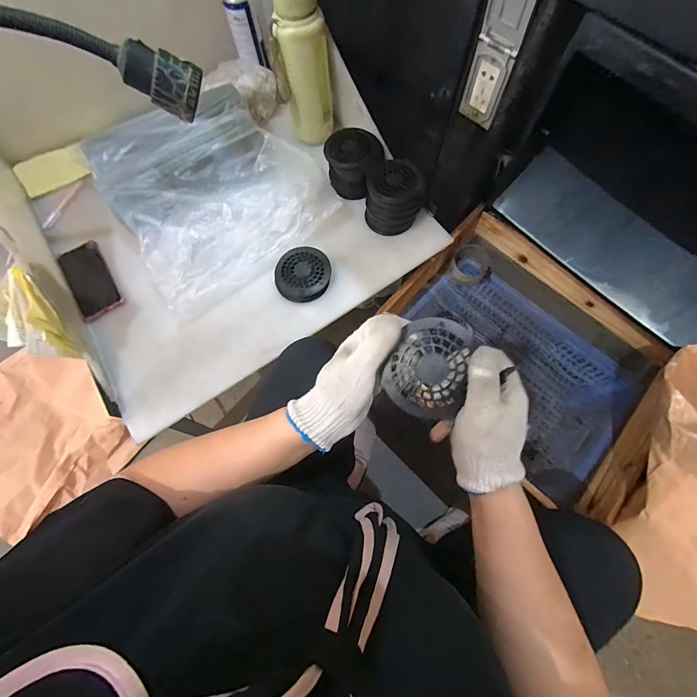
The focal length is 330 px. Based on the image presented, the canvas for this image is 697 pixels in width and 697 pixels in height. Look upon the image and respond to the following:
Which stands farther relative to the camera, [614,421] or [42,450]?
[42,450]

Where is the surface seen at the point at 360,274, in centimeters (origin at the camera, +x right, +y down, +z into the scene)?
(2.2, -14.2, 63.6)

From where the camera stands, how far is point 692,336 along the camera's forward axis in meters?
0.615

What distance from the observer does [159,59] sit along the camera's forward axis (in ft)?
1.452

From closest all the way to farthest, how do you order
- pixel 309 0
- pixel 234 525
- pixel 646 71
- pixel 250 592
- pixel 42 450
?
pixel 250 592 → pixel 234 525 → pixel 646 71 → pixel 309 0 → pixel 42 450

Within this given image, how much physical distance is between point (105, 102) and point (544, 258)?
4.027 ft

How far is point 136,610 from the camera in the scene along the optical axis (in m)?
0.189

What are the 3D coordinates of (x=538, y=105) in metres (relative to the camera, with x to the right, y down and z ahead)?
(0.305, -0.390, 0.530)

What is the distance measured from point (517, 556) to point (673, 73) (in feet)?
1.925

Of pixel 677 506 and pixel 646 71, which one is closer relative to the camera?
pixel 646 71

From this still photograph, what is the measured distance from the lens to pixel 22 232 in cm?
56.4

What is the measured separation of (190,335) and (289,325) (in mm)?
176

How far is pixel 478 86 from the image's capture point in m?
0.559

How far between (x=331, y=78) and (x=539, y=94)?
0.384 m

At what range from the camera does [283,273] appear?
23.92 inches

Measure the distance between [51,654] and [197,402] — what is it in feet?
1.362

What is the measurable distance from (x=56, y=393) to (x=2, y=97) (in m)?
0.718

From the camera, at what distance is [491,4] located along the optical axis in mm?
475

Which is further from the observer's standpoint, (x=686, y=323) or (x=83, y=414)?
(x=83, y=414)

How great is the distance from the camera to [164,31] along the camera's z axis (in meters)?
0.671

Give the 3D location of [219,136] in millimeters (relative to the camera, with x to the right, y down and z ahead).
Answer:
(-239, -393, 611)

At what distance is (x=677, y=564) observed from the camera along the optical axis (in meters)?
0.481

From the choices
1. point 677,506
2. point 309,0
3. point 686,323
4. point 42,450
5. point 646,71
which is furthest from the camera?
point 42,450
